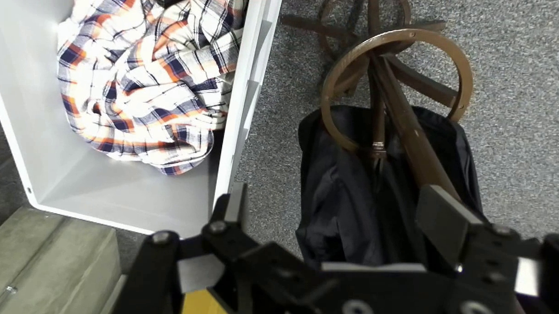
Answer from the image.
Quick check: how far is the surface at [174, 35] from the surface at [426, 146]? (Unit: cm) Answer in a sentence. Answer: A straight line from the surface at [174, 35] to the surface at [426, 146] would be 46.8 centimetres long.
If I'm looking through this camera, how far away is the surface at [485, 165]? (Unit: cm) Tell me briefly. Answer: The surface at [485, 165] is at a depth of 138.2 centimetres.
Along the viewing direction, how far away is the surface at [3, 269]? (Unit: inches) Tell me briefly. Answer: The depth of the surface at [3, 269] is 62.5 inches.
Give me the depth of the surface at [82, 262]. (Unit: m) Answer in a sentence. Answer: Seen from the camera, the surface at [82, 262] lies at a depth of 1.716 metres.
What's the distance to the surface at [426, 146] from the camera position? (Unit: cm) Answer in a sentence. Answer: From the viewpoint of this photo, the surface at [426, 146] is 48.3 centimetres away.
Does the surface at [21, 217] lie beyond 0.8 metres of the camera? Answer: yep
